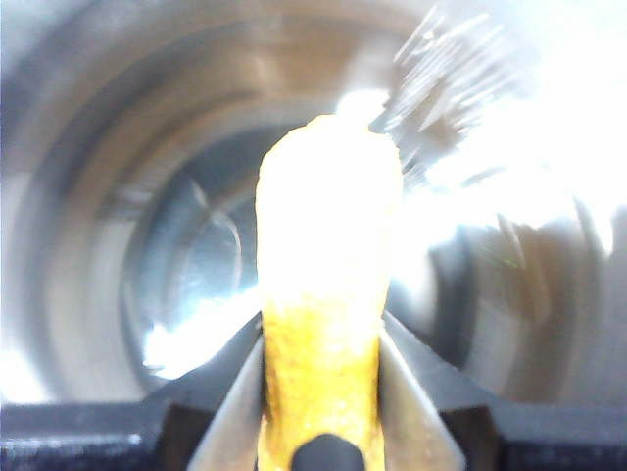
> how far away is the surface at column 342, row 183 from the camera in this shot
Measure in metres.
0.098 m
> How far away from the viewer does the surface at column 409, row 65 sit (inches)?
7.8 in
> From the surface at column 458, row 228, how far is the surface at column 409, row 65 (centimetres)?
8.3 cm
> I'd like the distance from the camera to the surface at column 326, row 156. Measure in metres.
0.099 m
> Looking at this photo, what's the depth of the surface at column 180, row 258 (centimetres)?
22.7 cm
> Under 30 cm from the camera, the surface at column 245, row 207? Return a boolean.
true
